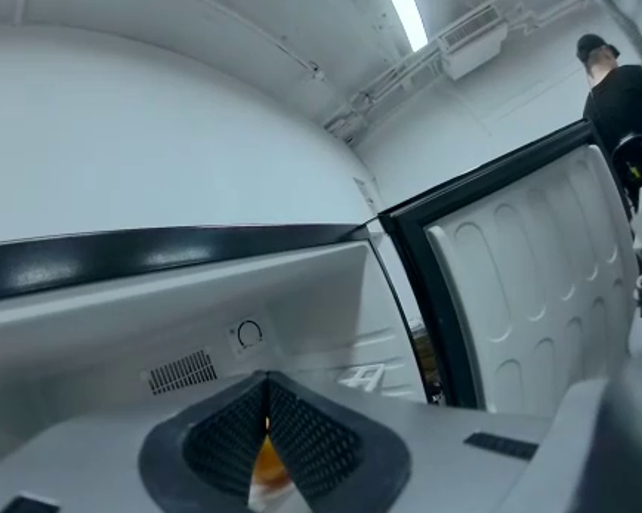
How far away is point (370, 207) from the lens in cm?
270.5

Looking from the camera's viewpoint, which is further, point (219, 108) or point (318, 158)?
point (318, 158)

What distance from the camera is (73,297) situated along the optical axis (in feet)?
0.141

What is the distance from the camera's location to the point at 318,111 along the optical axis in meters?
2.523

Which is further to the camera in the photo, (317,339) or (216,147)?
(216,147)

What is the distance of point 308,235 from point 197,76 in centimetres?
180.9

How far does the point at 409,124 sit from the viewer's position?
120.59 inches

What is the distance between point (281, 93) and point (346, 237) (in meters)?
2.505

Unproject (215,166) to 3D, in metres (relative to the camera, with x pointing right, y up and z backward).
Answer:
(-0.498, 0.451, -0.960)

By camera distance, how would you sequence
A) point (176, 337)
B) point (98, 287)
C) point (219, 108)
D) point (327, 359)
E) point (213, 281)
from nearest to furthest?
point (98, 287) < point (213, 281) < point (176, 337) < point (327, 359) < point (219, 108)

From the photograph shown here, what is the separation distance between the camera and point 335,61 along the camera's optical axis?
205.5 centimetres

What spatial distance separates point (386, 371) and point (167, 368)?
28.3cm

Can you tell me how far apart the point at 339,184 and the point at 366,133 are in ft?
5.845

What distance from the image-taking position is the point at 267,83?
6.035 ft

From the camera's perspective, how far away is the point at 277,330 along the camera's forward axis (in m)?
0.363

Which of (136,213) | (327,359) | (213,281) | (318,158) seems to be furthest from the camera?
(318,158)

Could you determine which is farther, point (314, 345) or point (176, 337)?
point (314, 345)

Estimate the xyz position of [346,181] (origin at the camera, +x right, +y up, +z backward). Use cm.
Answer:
(29.6, 81.2, -240.1)

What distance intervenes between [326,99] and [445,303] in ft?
9.387

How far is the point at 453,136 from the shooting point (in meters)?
2.823

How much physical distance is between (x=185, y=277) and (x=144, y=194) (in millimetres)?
805

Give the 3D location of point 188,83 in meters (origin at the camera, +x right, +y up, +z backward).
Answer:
(-0.784, 1.146, -1.059)

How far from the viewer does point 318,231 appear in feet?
0.638
